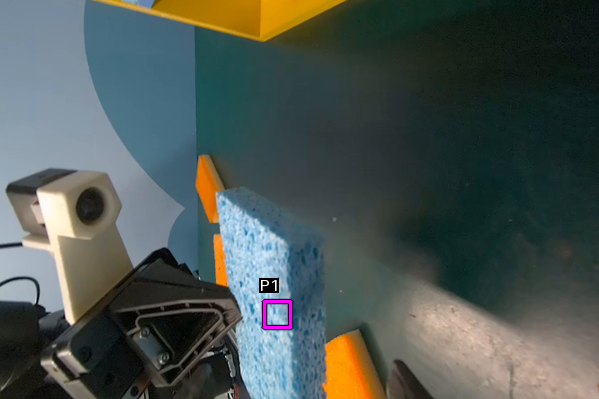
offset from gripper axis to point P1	0.5 cm left, 0.2 cm up
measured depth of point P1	11.6 cm
